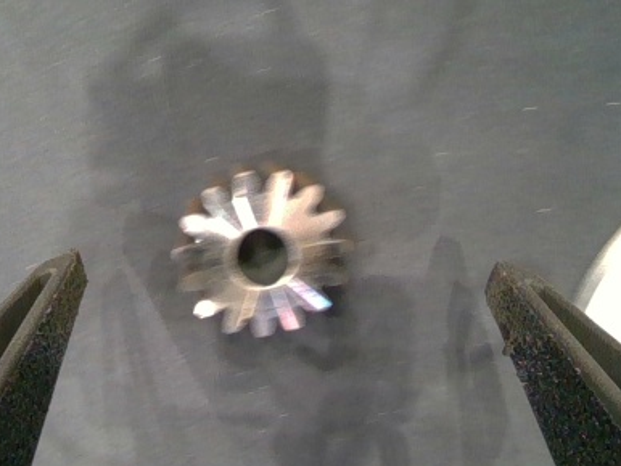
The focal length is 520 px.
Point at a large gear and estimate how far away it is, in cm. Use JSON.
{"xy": [259, 257], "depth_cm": 13.5}
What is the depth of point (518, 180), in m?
0.153
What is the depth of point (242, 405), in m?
0.172
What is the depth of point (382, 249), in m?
0.157
